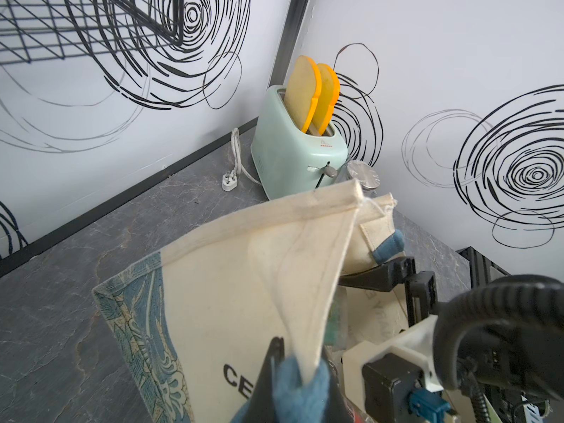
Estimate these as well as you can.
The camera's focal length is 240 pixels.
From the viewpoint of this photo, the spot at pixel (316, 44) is 61 cm away.
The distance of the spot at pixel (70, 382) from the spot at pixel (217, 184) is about 35 cm.
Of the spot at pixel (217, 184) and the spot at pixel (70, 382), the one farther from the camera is the spot at pixel (217, 184).
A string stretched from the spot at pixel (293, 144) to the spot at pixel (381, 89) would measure 34 cm.
